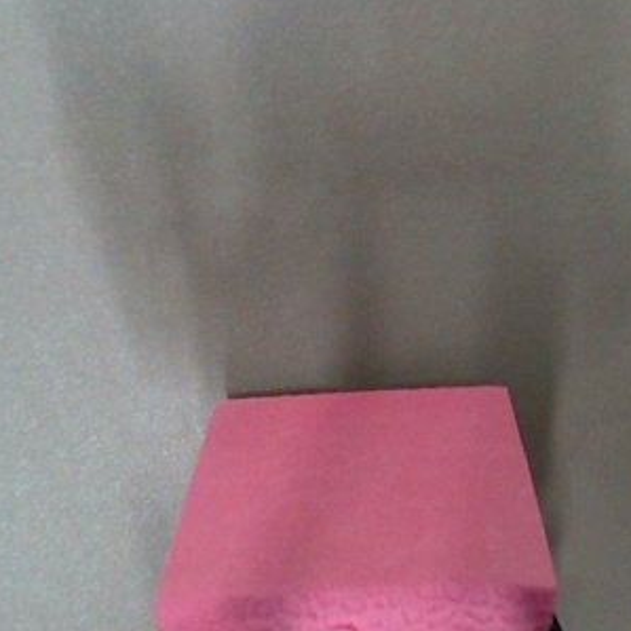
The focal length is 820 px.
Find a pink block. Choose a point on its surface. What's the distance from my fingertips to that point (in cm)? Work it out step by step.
Where the fingertips would meet: at (368, 598), depth ≈ 16.4 cm
Pink block: at (355, 602), depth ≈ 11.8 cm
Ahead = object depth - fingertip depth = 11.8 - 16.4 = -4.6 cm
Right of the fingertips ≈ 0.1 cm
Down from the fingertips ≈ -1.6 cm
Straight-line distance = sqrt(ahead^2 + right^2 + down^2) = sqrt((-4.6)^2 + 0.1^2 + (-1.6)^2) = 4.9 cm
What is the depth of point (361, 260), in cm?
16.9
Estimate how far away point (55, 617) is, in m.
0.185
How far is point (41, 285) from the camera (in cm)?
16.0
